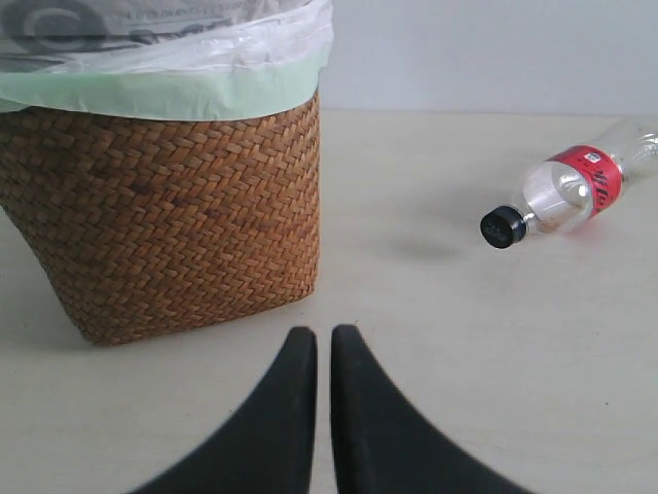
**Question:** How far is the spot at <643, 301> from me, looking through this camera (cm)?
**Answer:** That's 37.3 centimeters.

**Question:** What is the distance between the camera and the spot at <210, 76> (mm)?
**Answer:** About 226 millimeters.

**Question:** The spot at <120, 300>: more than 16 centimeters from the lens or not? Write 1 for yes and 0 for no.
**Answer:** 1

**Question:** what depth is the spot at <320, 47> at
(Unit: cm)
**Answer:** Looks like 26.7 centimeters.

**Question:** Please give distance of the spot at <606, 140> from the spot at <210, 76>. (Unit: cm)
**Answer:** It's about 48.5 centimeters.

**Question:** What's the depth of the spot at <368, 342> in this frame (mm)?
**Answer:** Maybe 343 millimeters.

